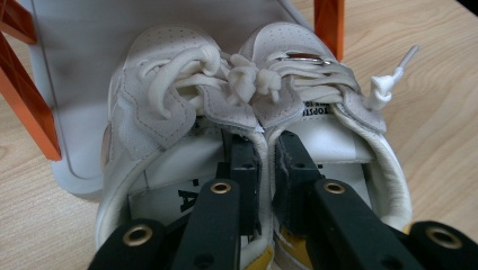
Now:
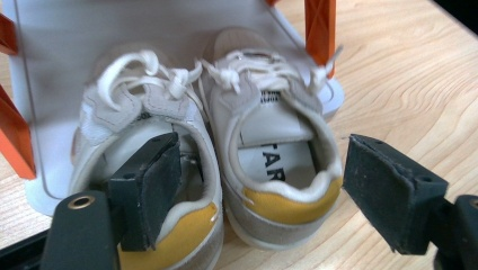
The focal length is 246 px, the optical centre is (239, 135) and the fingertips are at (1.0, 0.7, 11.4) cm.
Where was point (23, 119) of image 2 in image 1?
[45, 104]
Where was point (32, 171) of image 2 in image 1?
[57, 153]
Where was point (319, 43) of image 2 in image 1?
[328, 27]
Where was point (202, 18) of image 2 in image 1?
[211, 6]
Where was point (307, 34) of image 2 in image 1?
[315, 19]
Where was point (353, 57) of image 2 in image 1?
[360, 41]
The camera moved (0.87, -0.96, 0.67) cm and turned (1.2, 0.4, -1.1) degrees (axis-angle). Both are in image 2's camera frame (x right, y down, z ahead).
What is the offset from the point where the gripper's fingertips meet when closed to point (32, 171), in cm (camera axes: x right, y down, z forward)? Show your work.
Match in image 1: (57, 153)
Lens distortion: small
Without the rotation = (57, 153) rotated by (-1.2, -0.4, 1.1) degrees = (54, 155)
Shift in x = 54 - 32 = 22 px
Pixels from centre = 54 - 239 = -185 px
Depth = (focal length · move right - pixels from centre · move ahead) / shift = (246 · 0.87 - (-185) · 0.67) / 22 = (214.02 - (-123.95)) / 22 = 337.97 / 22 = 15.4 cm
Right of the camera = (x - centre x) · depth / focal length = (32 - 239) · 15.4 / 246 = -13.0 cm
Down from the camera = (y - centre y) · depth / focal length = (171 - 135) · 15.4 / 246 = 2.3 cm
Offset = (right, down, depth) - fingertips = (-13.0, 2.3, 15.4) - (1.0, 0.7, 11.4) = (-14.0, 1.6, 4.0) cm
Is that point where the fingertips would close? no
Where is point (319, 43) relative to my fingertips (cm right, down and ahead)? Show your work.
Match in image 1: (328, 27)
Lens distortion: small
Without the rotation = (328, 27) rotated by (-1.2, -0.4, 1.1) degrees = (327, 35)
Shift in x = 327 - 319 = 8 px, too small to triangulate
Depth by eye ≈ 21.6 cm
Right of the camera = (x - centre x) · depth / focal length = (319 - 239) · 21.6 / 246 = 7.0 cm
Down from the camera = (y - centre y) · depth / focal length = (43 - 135) · 21.6 / 246 = -8.1 cm
Offset = (right, down, depth) - fingertips = (7.0, -8.1, 21.6) - (1.0, 0.7, 11.4) = (6.0, -8.8, 10.2) cm
Is that point where the fingertips would close? no
